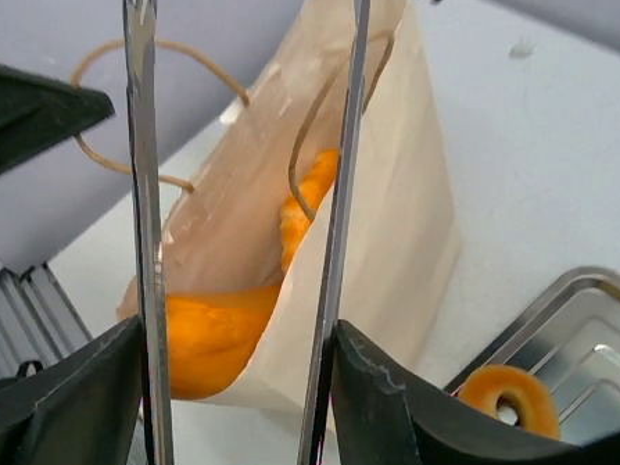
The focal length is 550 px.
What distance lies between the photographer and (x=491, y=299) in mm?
569

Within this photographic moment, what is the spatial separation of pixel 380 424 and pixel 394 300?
1.149ft

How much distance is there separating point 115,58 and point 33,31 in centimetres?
10.7

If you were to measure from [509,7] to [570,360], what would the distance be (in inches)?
19.16

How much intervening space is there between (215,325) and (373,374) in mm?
172

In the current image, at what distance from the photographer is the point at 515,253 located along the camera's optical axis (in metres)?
0.588

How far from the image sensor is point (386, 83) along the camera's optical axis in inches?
13.87

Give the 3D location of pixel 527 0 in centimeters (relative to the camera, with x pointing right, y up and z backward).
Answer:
(27.9, 29.7, -74.6)

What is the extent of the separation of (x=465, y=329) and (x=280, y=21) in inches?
21.81

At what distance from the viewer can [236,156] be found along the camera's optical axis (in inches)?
14.92

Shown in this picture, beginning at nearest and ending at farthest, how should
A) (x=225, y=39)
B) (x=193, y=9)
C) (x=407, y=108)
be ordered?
(x=407, y=108)
(x=193, y=9)
(x=225, y=39)

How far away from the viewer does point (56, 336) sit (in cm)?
68.6

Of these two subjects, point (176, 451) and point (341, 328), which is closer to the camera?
point (341, 328)

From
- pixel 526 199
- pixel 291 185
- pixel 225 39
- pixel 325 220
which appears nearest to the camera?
pixel 325 220

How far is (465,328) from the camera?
55.9 centimetres

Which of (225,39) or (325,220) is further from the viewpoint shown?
(225,39)

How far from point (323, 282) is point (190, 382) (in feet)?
0.301

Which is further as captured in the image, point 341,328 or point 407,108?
point 407,108

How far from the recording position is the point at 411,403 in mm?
90

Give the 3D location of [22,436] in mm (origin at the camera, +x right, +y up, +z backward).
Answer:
(-40, -28, -70)

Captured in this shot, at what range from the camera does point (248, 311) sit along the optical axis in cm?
28.4

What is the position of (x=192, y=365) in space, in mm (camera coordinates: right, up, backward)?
(-57, -64, -254)

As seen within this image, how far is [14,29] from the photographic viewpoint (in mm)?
593
